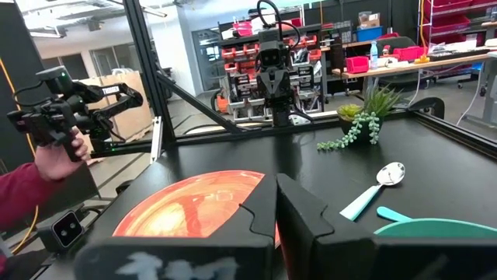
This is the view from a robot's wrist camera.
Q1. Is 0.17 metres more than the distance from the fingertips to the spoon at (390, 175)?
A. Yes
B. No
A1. B

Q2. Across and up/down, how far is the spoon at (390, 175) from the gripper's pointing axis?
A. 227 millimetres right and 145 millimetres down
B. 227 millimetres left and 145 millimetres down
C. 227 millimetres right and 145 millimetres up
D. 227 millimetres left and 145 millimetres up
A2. A

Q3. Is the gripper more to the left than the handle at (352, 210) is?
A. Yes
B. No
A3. A

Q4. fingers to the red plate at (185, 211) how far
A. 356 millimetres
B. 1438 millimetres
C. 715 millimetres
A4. A

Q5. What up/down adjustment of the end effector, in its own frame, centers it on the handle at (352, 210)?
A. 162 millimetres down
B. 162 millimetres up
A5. A

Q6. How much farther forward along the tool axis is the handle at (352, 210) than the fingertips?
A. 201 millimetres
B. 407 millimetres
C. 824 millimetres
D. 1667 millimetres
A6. A

